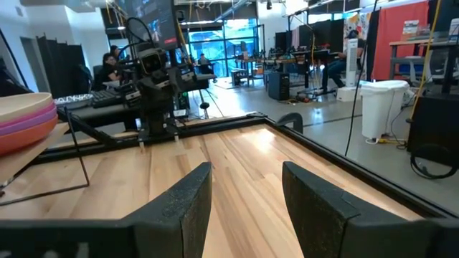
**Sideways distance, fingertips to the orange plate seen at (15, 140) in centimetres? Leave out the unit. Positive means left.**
28.9

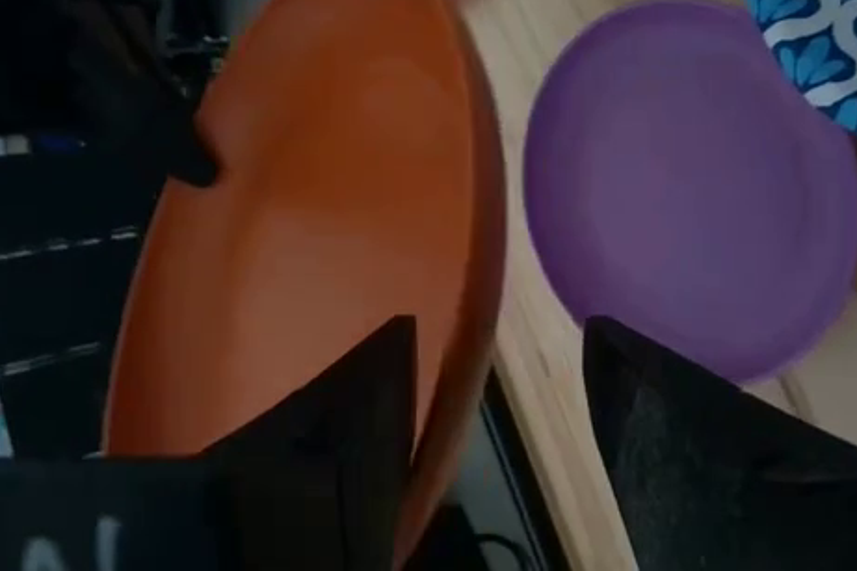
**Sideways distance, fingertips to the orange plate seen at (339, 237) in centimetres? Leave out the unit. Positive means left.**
5.1

